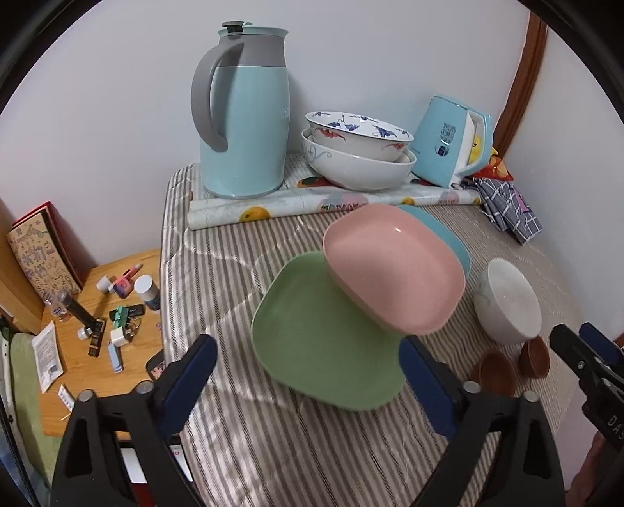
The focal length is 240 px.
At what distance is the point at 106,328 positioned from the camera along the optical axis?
0.321 metres

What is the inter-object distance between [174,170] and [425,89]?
22.33 inches

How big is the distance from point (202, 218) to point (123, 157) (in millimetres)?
240

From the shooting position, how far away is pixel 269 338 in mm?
201

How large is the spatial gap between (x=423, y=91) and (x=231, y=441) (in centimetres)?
68.4

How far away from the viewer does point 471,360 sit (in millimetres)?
224

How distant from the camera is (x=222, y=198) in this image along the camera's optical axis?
31.2cm

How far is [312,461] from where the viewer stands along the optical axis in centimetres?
15.0

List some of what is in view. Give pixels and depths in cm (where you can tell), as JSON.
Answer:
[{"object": "green plate", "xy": [320, 346], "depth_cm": 20.9}, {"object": "low wooden side table", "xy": [97, 377]}]

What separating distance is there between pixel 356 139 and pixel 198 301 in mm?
278

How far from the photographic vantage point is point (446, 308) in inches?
7.74

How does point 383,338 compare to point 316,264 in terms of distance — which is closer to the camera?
point 383,338

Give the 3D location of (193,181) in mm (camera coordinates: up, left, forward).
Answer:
(143, 183, 333)

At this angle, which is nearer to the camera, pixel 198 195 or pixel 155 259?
pixel 198 195

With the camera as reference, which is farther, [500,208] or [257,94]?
[500,208]

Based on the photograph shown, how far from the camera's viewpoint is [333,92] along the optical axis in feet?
1.160

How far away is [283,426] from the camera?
6.55 inches

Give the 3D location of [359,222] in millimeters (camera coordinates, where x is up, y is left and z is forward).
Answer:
(52, -55, 250)
